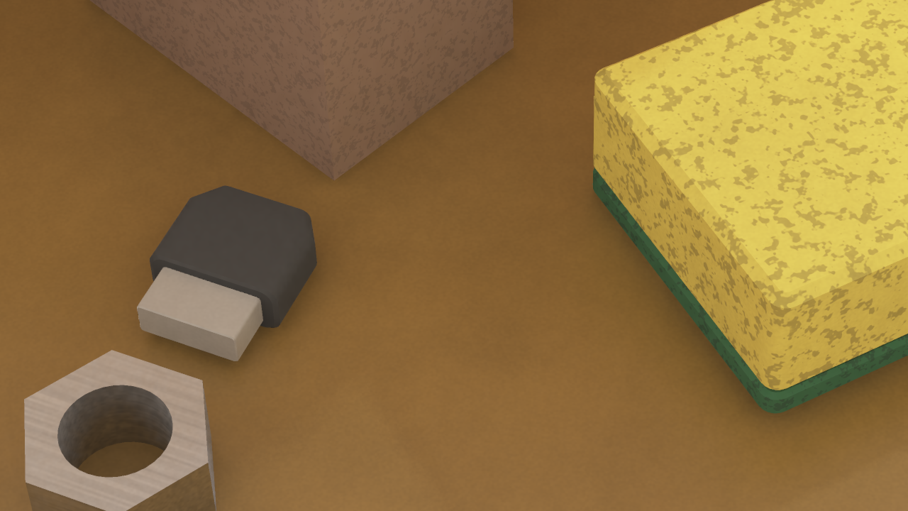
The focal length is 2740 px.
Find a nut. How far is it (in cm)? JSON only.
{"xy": [112, 416], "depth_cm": 50.0}
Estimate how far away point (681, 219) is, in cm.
50.6
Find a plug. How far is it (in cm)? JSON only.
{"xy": [228, 270], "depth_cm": 51.8}
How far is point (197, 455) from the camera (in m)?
0.482
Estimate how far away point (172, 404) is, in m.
0.490
